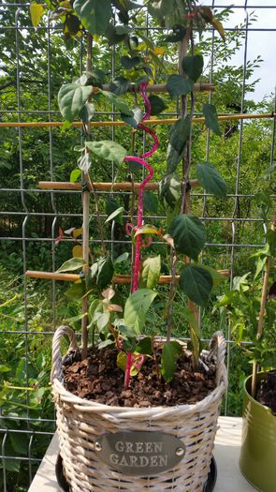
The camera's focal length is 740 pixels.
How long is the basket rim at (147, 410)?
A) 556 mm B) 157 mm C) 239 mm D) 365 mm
C
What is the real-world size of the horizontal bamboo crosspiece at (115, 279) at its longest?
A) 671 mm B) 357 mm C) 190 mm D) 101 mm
B
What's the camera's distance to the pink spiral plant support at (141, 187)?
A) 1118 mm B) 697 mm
A
